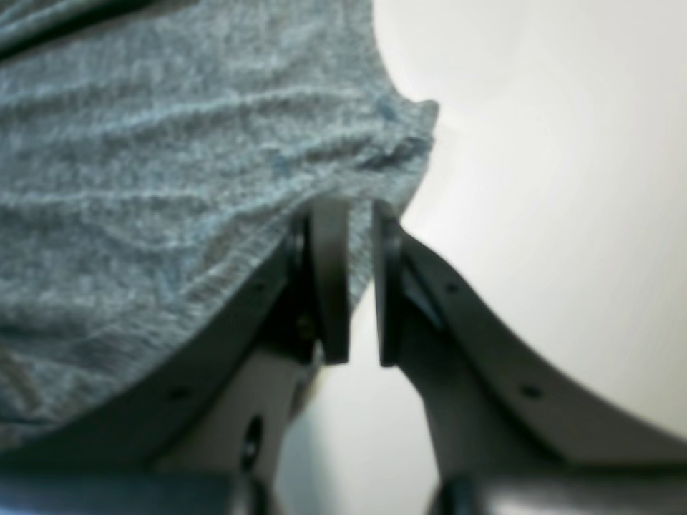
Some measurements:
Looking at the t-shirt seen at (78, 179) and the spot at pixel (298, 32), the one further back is the spot at pixel (298, 32).
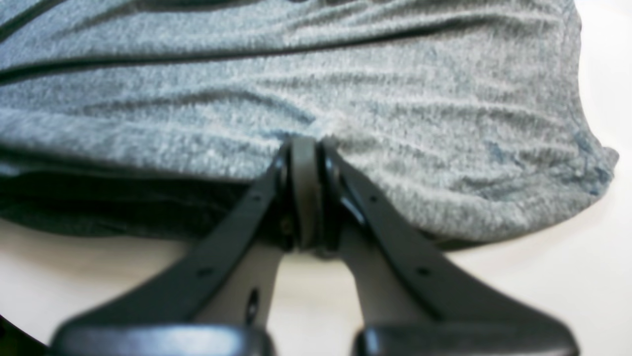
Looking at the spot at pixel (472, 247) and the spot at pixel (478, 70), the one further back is the spot at pixel (478, 70).
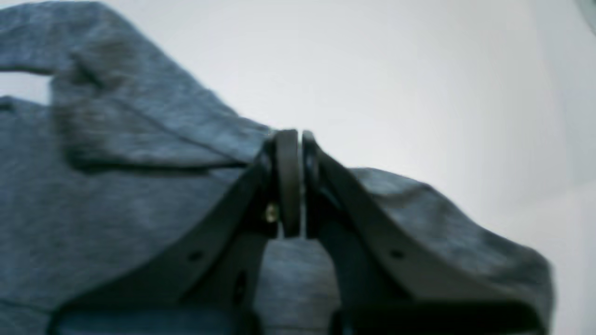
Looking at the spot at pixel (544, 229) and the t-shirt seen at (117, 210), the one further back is the spot at pixel (544, 229).
